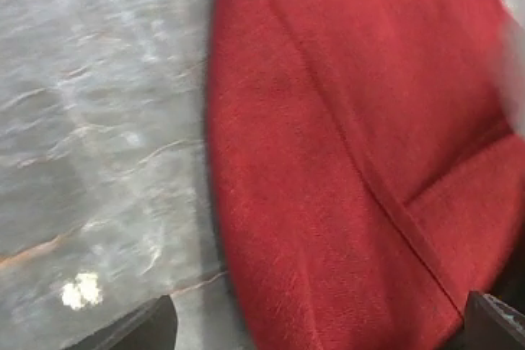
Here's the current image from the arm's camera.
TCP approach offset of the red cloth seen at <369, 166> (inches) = 4.5
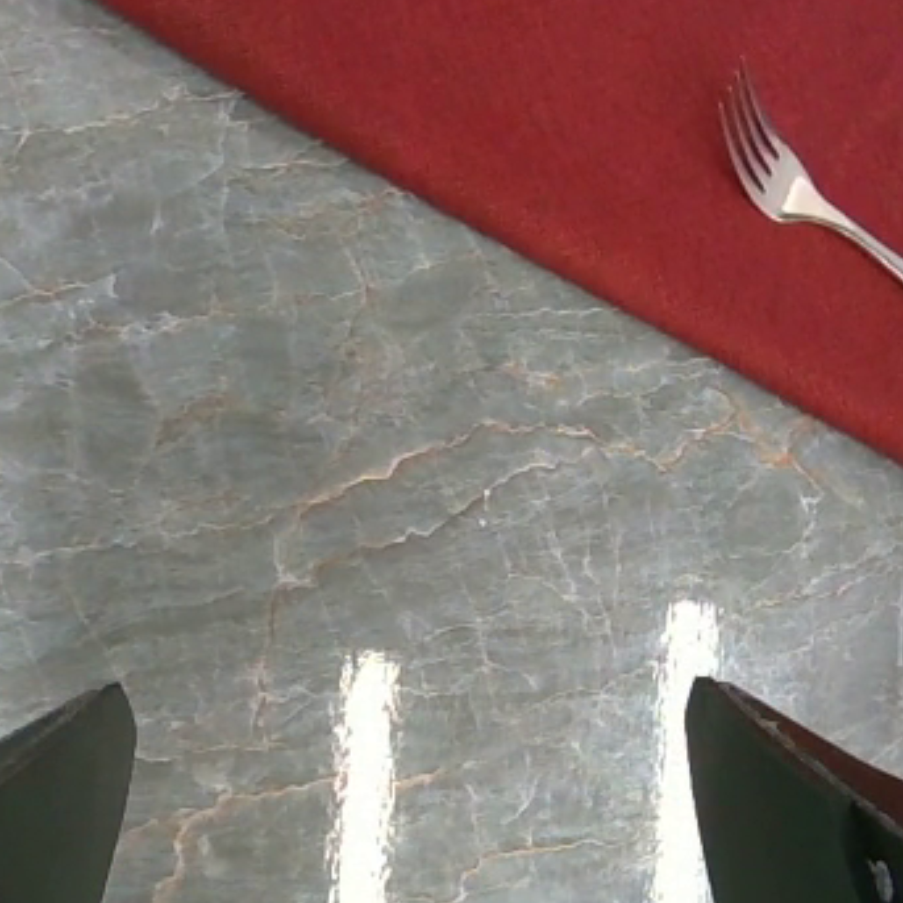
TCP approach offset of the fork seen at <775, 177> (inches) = 10.0
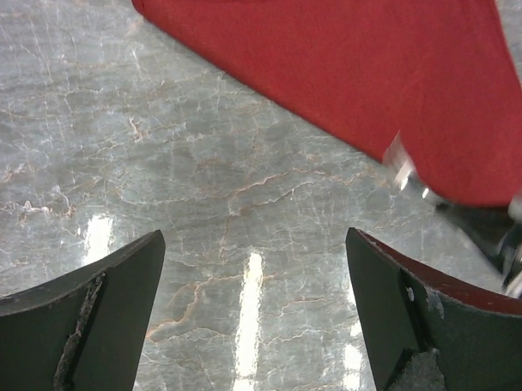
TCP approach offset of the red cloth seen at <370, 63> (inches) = 11.4
